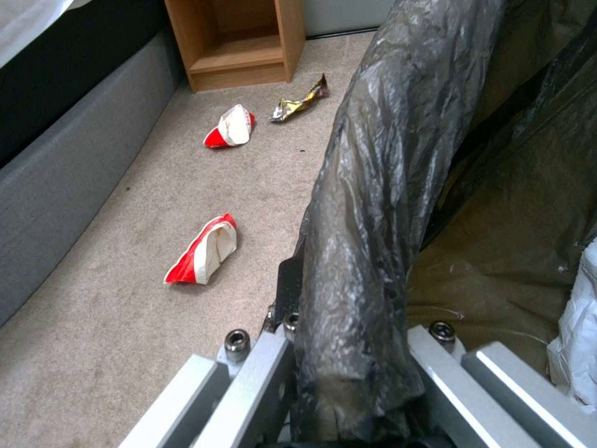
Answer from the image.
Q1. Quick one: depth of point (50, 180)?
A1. Around 59.7 cm.

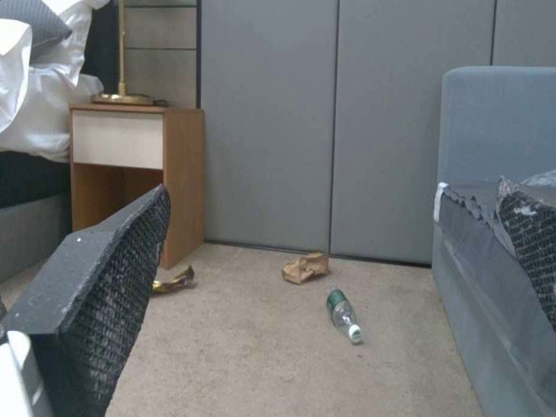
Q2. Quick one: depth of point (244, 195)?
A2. Around 155.1 cm.

